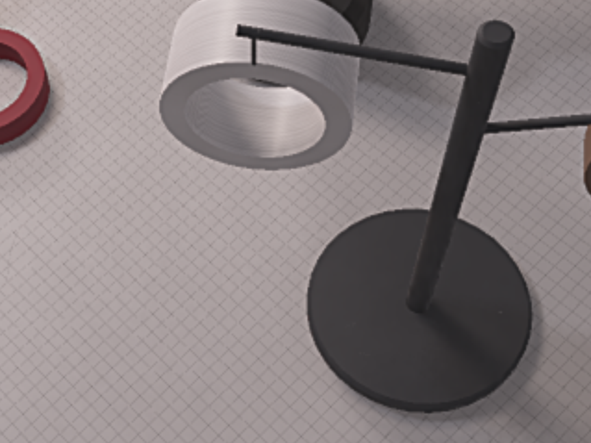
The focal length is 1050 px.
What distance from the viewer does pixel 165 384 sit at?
739mm

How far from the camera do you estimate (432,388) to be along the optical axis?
0.73 meters

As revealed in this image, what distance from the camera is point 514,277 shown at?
76.9 centimetres

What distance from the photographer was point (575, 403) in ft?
2.43

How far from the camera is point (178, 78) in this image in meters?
0.55

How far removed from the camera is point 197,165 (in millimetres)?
824
